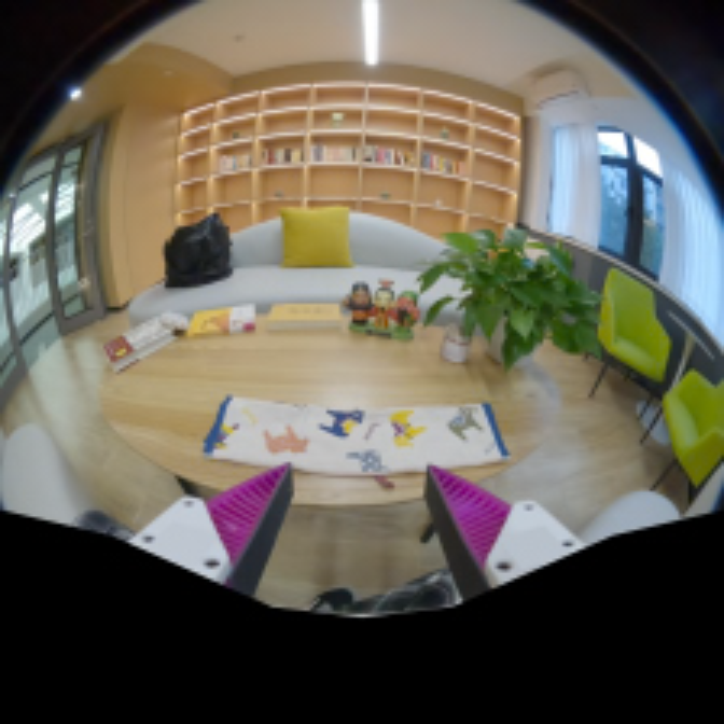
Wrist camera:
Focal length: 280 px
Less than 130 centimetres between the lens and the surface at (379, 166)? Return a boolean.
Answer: false
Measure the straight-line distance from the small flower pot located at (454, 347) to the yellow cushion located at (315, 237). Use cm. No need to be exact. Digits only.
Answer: 117
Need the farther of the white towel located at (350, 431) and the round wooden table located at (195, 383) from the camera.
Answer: round wooden table
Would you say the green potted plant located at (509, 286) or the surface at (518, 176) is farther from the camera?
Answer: surface at (518, 176)
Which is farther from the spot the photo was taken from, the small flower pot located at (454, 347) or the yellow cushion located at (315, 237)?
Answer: yellow cushion
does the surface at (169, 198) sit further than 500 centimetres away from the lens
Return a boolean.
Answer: false
